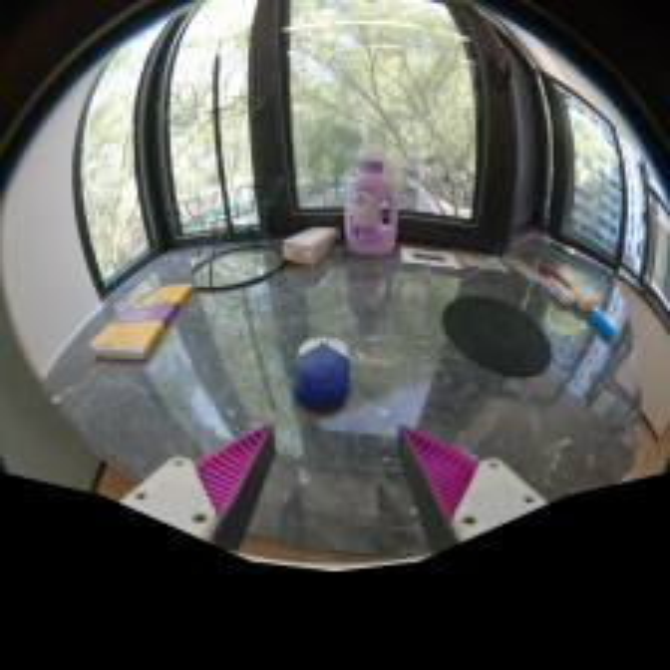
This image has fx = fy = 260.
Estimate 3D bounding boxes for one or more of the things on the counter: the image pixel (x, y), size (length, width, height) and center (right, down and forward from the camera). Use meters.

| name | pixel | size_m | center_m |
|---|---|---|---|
| blue computer mouse | [324, 378] | [0.091, 0.061, 0.042] | [-0.014, 0.038, 0.306] |

